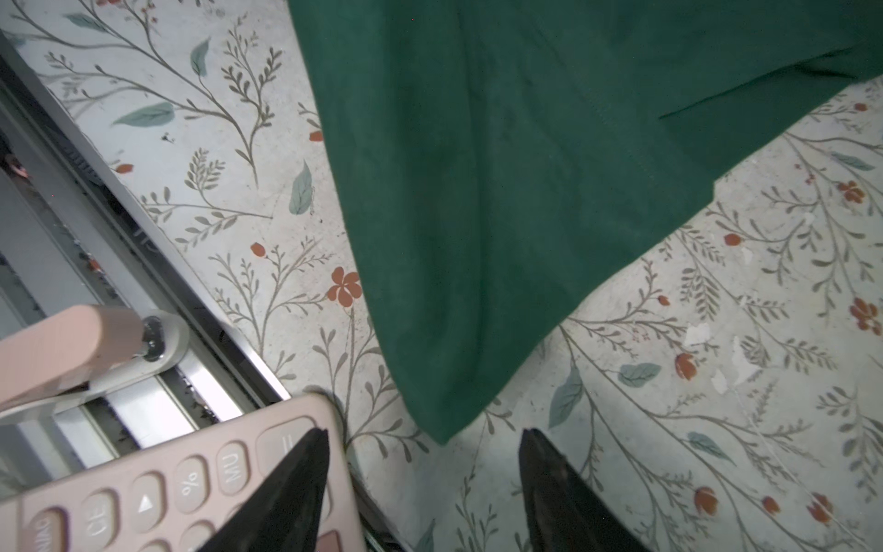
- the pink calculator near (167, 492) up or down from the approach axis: Down.
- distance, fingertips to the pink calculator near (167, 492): 102 mm.
